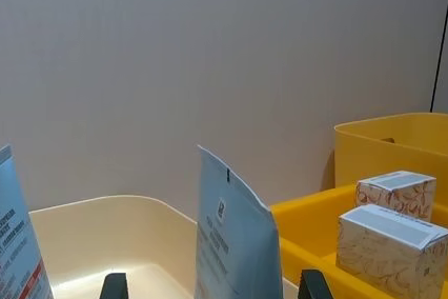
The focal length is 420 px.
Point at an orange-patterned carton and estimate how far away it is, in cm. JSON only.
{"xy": [403, 192], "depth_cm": 33.7}
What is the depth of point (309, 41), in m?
0.455
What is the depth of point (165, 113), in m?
0.402
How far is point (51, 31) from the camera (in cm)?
33.2
